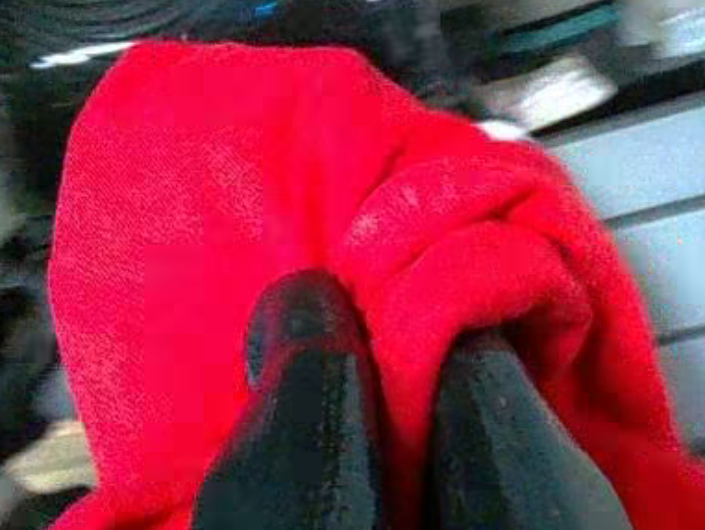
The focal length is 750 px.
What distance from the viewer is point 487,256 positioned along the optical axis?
0.078 meters

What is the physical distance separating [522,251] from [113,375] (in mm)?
65

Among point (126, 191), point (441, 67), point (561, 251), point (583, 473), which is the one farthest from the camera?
point (441, 67)

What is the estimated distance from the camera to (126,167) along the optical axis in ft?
0.374

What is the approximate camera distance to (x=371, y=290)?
8.5cm

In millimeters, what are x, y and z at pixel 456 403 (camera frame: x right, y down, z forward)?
(9, 12, 68)

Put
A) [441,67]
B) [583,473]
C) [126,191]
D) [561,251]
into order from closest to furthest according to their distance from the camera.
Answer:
[583,473] → [561,251] → [126,191] → [441,67]

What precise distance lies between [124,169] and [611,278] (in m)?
0.072

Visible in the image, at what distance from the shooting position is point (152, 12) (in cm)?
69.1

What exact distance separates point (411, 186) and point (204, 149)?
3.8cm

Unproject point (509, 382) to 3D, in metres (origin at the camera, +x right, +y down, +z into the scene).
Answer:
(0.014, 0.011, 0.070)

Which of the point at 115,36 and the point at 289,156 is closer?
the point at 289,156

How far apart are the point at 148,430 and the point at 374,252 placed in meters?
0.046

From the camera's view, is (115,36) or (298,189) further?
(115,36)

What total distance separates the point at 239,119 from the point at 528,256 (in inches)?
2.01

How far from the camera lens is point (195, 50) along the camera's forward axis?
123mm

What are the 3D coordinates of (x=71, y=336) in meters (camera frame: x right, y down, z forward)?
(-0.043, 0.011, 0.114)

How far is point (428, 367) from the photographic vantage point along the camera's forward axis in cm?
7.2

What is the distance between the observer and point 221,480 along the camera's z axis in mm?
62

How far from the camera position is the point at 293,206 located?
10.7 cm

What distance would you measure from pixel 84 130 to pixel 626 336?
86 millimetres

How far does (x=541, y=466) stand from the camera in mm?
63

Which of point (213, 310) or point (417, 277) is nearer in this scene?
point (417, 277)
